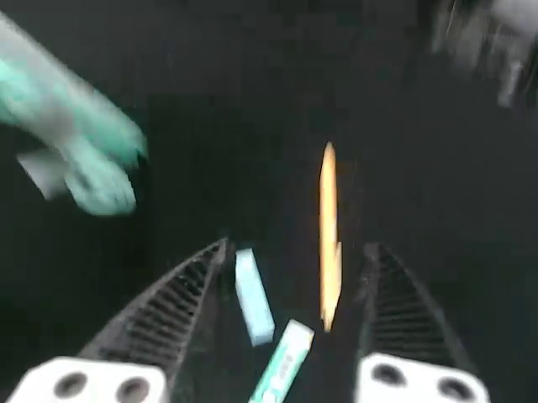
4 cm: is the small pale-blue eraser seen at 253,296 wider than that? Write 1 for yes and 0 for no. 0
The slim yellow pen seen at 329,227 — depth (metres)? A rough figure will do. 0.32 m
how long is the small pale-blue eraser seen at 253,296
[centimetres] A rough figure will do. 7 cm
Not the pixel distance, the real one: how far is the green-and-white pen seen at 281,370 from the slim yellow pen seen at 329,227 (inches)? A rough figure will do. 5 in
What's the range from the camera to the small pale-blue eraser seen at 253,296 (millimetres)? 291 mm
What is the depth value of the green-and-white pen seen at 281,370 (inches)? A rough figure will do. 11 in
